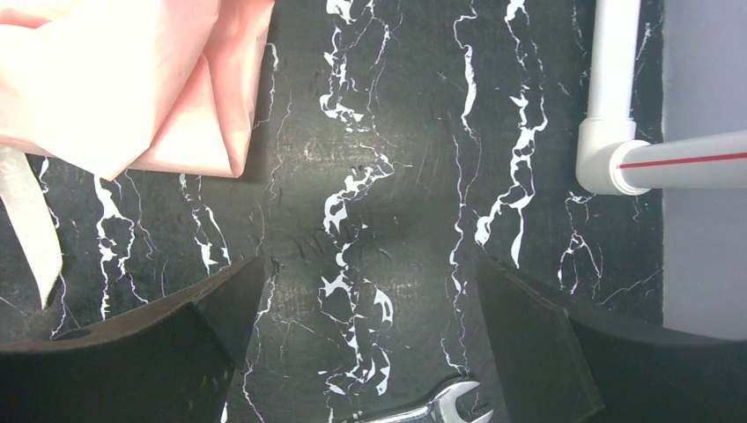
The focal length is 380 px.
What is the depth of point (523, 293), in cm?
10.2
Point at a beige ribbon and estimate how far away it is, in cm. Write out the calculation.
Pixel: (22, 196)
Endpoints: (14, 229), (49, 215)
Apparent size = √((49 - 14)² + (229 - 215)²) = 38 px
Real size ≈ 2.4 cm
Depth = focal length × real size / apparent size = 380 × 2.4 / 38 = 24.0 cm
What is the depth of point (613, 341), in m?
0.065
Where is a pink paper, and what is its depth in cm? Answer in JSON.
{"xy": [130, 72], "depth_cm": 18.3}
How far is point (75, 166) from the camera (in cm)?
24.9
